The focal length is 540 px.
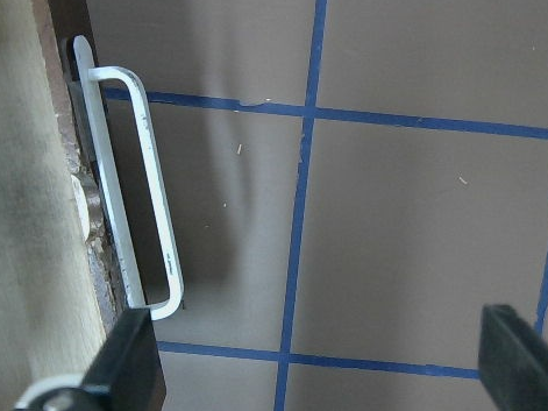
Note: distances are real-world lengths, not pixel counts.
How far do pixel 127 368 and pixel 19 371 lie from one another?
1.107 ft

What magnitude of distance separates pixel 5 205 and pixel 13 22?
12.5 cm

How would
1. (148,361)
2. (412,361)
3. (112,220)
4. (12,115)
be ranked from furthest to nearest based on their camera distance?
(412,361)
(12,115)
(112,220)
(148,361)

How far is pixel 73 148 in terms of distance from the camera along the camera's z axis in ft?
1.020

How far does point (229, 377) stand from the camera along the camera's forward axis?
0.535m

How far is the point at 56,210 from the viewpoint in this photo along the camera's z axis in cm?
38.3

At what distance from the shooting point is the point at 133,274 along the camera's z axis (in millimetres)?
360

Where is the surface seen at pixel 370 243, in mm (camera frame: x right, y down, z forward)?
(89, 36, 506)

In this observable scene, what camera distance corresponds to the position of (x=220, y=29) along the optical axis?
0.472 metres

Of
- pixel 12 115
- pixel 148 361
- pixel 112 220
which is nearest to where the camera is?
pixel 148 361

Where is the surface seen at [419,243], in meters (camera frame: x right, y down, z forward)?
(0.135, 0.035, 0.505)

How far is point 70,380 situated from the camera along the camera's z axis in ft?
1.308

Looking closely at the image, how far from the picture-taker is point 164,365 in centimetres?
53.4

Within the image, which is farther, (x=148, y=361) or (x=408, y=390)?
(x=408, y=390)

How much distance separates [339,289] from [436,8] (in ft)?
0.873

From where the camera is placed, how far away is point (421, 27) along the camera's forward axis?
18.40 inches

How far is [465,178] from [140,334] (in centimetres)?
41.8

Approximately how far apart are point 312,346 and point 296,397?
55 mm

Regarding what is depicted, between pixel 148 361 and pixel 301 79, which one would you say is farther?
pixel 301 79

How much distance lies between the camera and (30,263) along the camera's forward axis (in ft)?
1.280

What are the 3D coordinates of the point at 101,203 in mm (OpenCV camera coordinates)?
(-106, -1, 336)

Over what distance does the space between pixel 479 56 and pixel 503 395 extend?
1.322 feet

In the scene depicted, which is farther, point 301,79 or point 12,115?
point 301,79
